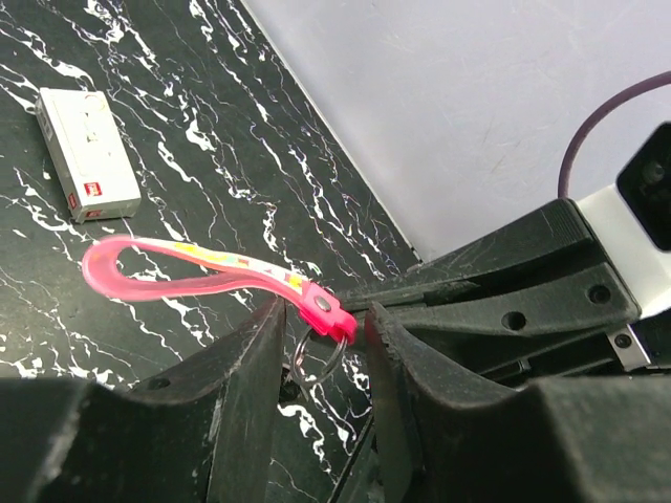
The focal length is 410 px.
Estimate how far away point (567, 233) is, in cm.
17.3
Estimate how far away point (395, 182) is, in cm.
72.0
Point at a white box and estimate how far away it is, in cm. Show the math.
Position in the image: (76, 119)
Opposite edges: (66, 90), (111, 217)
Size in the image = sqrt((111 - 66)^2 + (217 - 90)^2) = 135 px
Actual size ≈ 11.8 cm
Distance from the camera = focal length * actual size / size in the image = 410 * 11.8 / 135 = 35.8 cm
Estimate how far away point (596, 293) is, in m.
0.160
